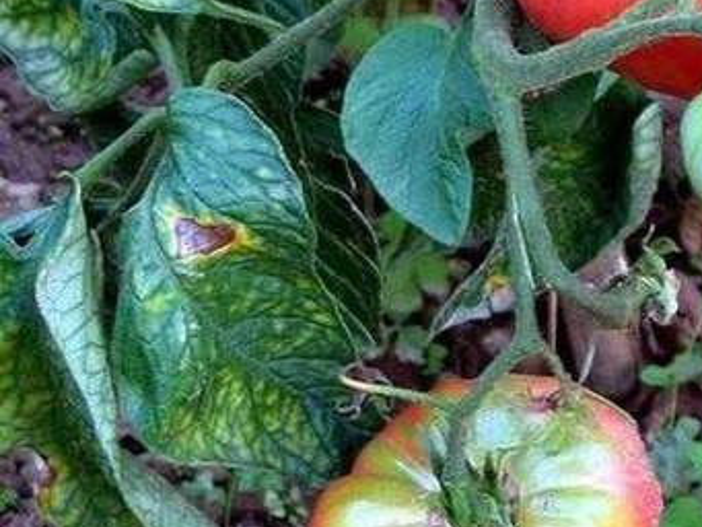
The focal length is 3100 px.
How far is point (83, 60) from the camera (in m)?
0.86
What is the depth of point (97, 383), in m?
0.78
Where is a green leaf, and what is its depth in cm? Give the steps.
Position in the image: (229, 303)
Opposite edges: (196, 89), (254, 468)
Apparent span = sqrt((254 - 196)^2 + (468 - 89)^2) = 383 px
Actual span: about 9.8 cm
Distance = focal length * actual span / apparent span = 3100 * 9.8 / 383 = 79.3 cm
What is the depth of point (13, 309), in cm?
80.5
